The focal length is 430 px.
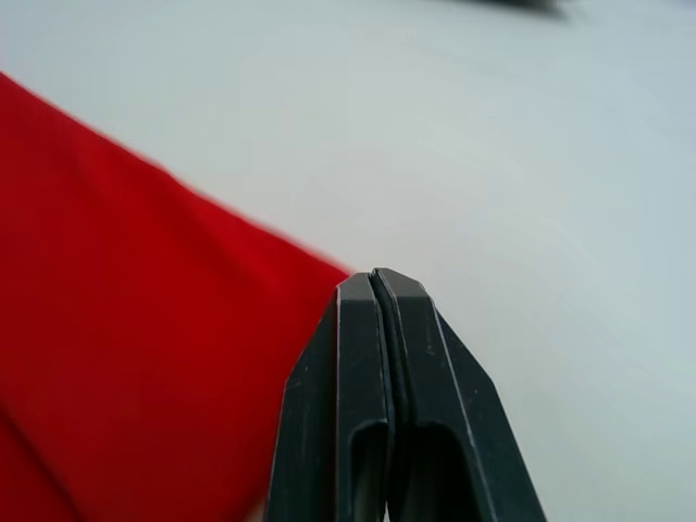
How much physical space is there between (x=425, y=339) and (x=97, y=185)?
137 mm

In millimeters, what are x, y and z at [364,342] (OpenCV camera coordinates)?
(2, 13, 65)

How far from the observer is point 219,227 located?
135mm

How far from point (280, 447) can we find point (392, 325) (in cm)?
2.5

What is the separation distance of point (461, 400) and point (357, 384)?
0.047 ft

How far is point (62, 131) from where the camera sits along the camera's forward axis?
0.552 ft

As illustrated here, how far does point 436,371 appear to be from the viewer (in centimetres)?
6.1

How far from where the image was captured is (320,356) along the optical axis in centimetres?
6.6

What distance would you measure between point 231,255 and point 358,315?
7.0 cm

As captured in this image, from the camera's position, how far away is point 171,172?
0.499 ft

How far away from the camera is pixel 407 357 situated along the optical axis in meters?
0.062

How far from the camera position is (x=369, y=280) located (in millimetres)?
88

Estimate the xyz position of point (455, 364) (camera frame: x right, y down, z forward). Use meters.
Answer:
(0.016, 0.016, 0.063)

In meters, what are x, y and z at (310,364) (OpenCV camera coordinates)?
(-0.006, 0.016, 0.064)

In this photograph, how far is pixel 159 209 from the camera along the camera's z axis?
0.143m

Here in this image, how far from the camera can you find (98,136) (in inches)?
6.64
